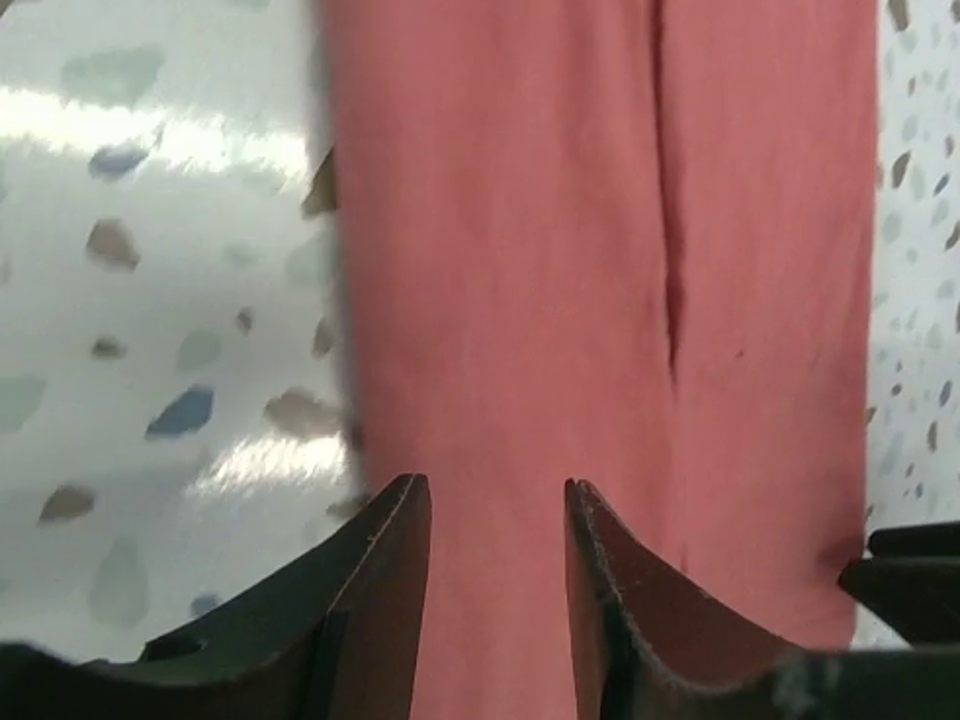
Is the cloth seen at (605, 94) at a distance of less than 29 centimetres from the tips of the gripper fingers? Return JSON.
Answer: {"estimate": true}
